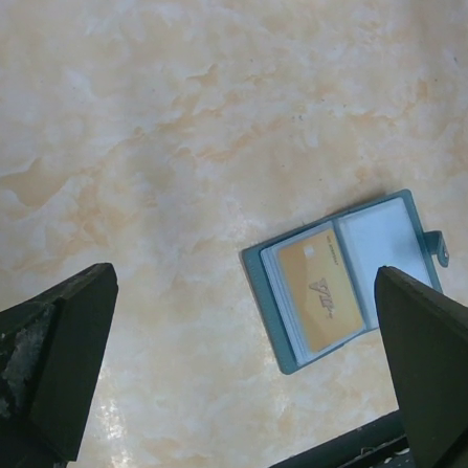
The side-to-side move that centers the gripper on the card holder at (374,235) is 10.9 centimetres to the right.
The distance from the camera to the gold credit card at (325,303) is 36.0 centimetres.
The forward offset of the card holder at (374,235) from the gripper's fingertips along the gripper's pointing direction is 15.1 centimetres.
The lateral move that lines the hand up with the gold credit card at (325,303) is 6.6 centimetres to the right.
